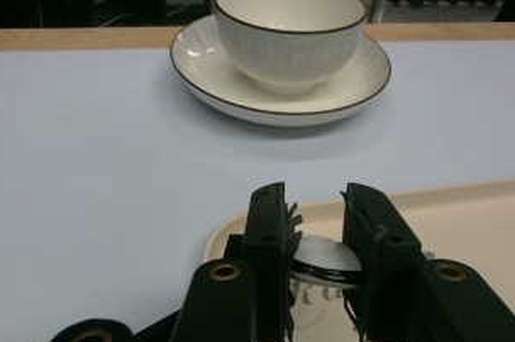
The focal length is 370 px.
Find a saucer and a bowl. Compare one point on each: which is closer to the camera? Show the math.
Saucer: pixel (214, 80), depth ≈ 30.8 cm
Bowl: pixel (290, 39), depth ≈ 24.1 cm
Comparison: 24.1 < 30.8
Answer: bowl
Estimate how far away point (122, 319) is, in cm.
17.7
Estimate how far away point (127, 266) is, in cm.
19.7
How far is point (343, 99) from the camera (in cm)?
30.7
